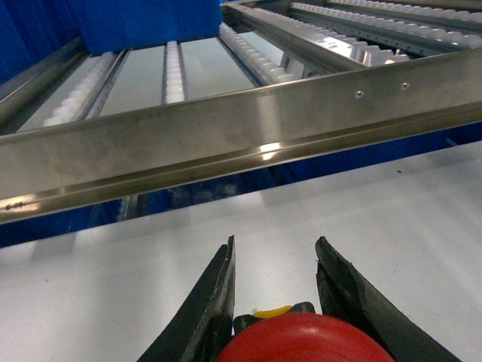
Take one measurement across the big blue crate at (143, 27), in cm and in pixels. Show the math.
Actual span ≈ 29.8 cm
Edge pixels: (79, 27), (218, 27)
Span in the image = 218 - 79 = 139 px
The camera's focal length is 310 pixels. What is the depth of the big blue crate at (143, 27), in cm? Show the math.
Depth = focal length * actual span / span in the image = 310 * 29.8 / 139 = 66.5 cm
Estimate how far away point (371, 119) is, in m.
0.36
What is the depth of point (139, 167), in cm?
32.1
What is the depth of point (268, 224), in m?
0.40
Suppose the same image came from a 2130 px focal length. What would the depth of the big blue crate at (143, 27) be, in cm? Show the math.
Depth = focal length * actual span / span in the image = 2130 * 29.8 / 139 = 456.6 cm
